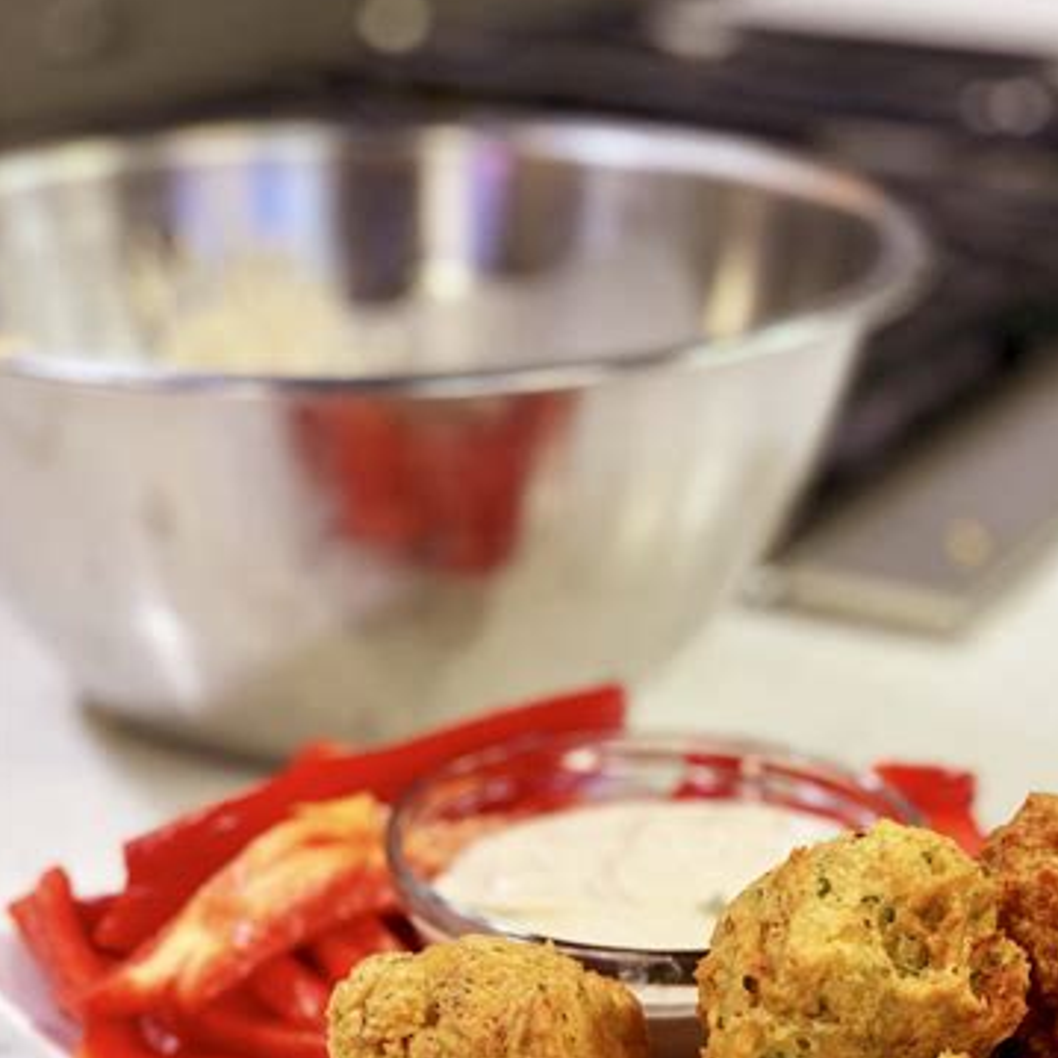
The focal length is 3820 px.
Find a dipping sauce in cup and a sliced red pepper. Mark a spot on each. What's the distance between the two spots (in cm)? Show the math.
Dipping sauce in cup: pixel (620, 853), depth: about 55.3 cm
Sliced red pepper: pixel (313, 782), depth: about 57.0 cm
Offset across the image: about 4.7 cm
Depth offset = 57.0 - 55.3 = 1.7 cm
Straight-line distance = sqrt(offset across the image^2 + depth offset^2) = sqrt(4.7^2 + 1.7^2) = 5.0 cm
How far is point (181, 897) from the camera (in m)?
0.555
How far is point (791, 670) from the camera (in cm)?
74.1
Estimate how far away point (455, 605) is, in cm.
64.5
